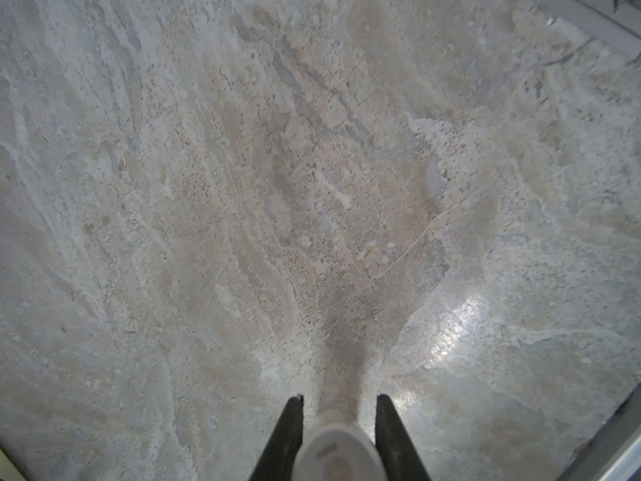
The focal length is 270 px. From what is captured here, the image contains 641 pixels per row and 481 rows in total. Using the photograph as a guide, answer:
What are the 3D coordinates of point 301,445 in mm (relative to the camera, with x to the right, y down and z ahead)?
(-5, 54, 73)

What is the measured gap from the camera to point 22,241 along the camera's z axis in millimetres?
185

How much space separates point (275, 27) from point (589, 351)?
0.221 meters

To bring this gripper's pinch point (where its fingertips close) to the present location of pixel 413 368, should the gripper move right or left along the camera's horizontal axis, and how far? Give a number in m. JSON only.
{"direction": "right", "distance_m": 0.046}

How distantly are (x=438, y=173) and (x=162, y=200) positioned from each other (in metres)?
0.155

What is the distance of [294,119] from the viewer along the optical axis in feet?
0.491

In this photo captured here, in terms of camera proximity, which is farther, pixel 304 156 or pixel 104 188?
pixel 104 188

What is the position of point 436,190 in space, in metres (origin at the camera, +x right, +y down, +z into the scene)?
(0.059, -0.023, 0.135)

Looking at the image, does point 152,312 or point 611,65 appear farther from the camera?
point 152,312

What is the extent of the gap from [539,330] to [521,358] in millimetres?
16

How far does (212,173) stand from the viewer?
0.522 feet

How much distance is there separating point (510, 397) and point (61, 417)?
27.8 cm

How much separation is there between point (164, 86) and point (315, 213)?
0.112 meters

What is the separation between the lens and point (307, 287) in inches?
5.83

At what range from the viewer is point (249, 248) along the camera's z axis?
0.155m

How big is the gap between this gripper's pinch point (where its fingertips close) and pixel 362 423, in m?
0.067

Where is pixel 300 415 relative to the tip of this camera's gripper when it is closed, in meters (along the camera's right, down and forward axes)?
(-0.010, -0.005, -0.008)

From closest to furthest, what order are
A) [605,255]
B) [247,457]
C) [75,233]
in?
[605,255], [247,457], [75,233]

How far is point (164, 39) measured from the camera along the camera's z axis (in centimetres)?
16.4

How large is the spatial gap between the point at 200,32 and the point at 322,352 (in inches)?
7.06

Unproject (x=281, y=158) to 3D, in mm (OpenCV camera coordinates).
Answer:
(-21, -41, 151)

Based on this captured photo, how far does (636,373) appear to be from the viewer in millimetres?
117

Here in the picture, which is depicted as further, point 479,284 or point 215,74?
point 215,74

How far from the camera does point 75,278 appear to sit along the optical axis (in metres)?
0.177

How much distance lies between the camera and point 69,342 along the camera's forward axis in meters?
0.179

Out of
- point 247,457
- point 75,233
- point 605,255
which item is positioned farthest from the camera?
point 75,233

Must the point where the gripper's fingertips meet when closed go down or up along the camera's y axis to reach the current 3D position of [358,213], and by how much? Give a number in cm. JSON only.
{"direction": "up", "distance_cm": 6.9}
